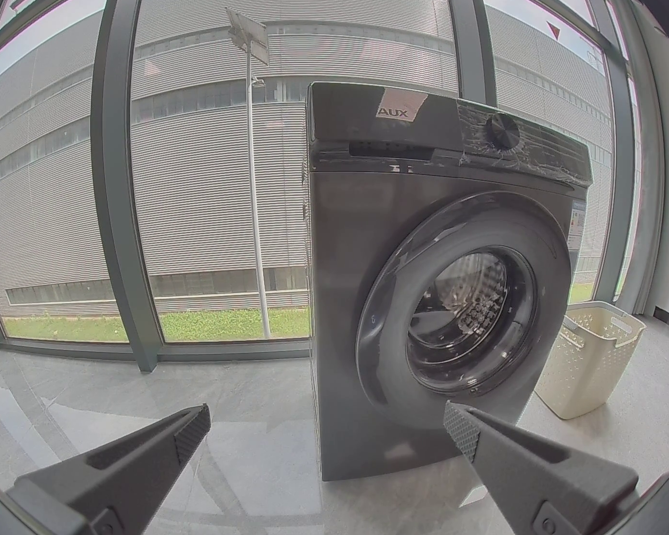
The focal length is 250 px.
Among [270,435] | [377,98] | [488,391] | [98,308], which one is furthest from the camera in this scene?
[98,308]

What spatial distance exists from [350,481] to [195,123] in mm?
1300

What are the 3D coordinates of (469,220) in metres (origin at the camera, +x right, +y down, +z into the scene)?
(0.212, -0.076, 0.367)

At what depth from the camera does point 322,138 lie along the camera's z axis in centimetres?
29.3

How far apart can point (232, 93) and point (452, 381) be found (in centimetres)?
116.0

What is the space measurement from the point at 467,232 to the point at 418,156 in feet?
0.475

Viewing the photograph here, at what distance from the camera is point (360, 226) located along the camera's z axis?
341 millimetres

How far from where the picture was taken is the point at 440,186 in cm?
34.0

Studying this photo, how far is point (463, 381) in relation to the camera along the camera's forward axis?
0.481m

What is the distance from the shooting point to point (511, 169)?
0.342 m

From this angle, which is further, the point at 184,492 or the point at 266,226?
the point at 266,226

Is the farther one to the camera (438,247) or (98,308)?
(98,308)

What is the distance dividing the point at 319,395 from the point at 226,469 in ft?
1.448

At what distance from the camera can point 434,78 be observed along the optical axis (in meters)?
0.896

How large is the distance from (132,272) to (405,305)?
1042 millimetres

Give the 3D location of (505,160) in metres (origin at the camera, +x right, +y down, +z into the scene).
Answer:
(0.269, -0.170, 0.335)

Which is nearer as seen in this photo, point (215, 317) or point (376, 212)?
point (376, 212)

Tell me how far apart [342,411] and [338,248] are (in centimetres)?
31.3

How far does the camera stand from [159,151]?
2.685ft

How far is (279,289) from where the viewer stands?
41.63 inches

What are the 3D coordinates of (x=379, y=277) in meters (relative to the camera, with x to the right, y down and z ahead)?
(0.062, 0.014, 0.348)

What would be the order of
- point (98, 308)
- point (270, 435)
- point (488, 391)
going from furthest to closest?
point (98, 308) > point (270, 435) > point (488, 391)

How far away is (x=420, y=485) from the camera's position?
50.0 cm
